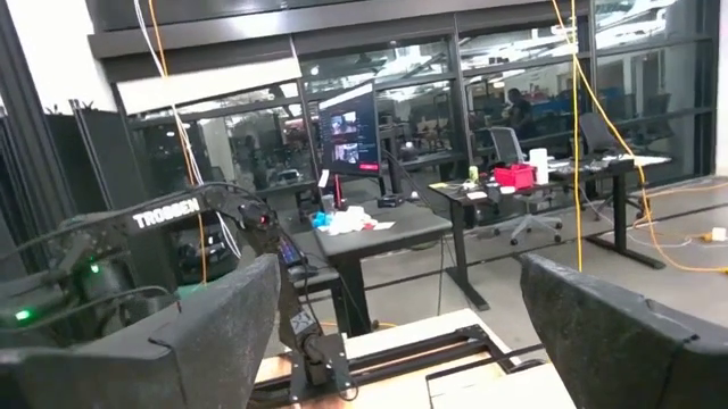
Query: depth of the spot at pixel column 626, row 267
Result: roughly 286.8 centimetres
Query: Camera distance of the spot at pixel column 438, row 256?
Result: roughly 361.4 centimetres
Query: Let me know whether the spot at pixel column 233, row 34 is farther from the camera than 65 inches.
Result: yes
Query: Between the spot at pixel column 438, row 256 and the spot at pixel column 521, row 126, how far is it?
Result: roughly 162.3 centimetres
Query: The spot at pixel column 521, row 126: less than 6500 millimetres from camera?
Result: yes
